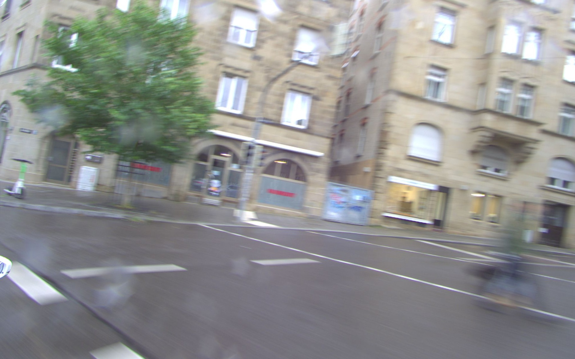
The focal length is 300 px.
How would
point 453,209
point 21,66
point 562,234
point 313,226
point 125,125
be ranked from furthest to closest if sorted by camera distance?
point 562,234 > point 453,209 > point 21,66 > point 313,226 > point 125,125

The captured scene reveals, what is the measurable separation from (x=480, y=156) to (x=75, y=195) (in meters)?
21.4

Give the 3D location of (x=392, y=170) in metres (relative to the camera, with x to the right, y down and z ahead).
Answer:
(5.92, -0.96, 16.95)

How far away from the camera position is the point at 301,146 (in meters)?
16.1

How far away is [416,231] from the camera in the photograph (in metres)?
16.8

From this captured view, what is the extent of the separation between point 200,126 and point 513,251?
8540 millimetres

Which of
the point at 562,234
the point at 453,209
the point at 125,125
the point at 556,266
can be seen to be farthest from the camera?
the point at 562,234

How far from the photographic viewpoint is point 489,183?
18.0 metres

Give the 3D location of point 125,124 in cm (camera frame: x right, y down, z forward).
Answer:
(-463, -173, 838)

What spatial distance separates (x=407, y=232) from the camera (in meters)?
15.3

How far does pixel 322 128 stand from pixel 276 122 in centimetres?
253

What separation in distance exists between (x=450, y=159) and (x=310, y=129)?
865cm

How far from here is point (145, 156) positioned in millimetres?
9716

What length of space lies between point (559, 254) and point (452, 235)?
4715 millimetres

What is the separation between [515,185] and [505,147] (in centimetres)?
236

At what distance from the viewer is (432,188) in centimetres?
1723

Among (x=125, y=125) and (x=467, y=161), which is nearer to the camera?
(x=125, y=125)

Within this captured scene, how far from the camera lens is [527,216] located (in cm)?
452

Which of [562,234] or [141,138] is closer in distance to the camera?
[141,138]

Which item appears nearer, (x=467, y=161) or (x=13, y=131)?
(x=13, y=131)

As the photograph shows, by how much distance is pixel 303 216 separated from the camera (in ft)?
52.7

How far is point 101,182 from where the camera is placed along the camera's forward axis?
1435 centimetres

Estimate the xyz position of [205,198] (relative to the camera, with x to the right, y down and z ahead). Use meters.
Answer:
(-4.36, 0.55, 15.47)
